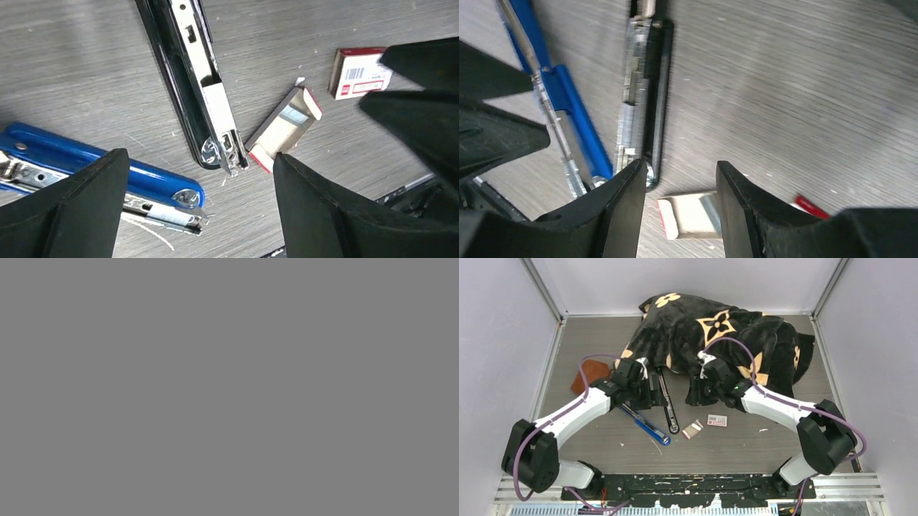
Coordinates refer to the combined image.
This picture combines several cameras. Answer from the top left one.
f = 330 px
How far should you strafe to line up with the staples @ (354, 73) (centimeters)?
13.3 centimeters to the right.
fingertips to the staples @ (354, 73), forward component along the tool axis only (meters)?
About 0.133 meters.
